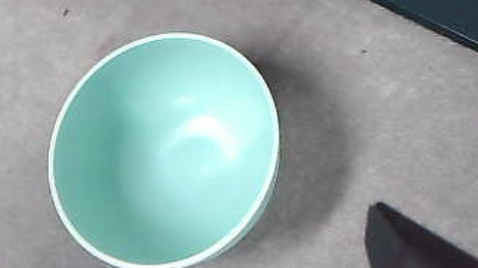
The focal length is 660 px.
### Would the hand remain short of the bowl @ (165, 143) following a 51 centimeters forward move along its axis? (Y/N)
N

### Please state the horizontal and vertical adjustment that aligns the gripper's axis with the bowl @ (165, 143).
right 0.2 centimeters; down 10.6 centimeters

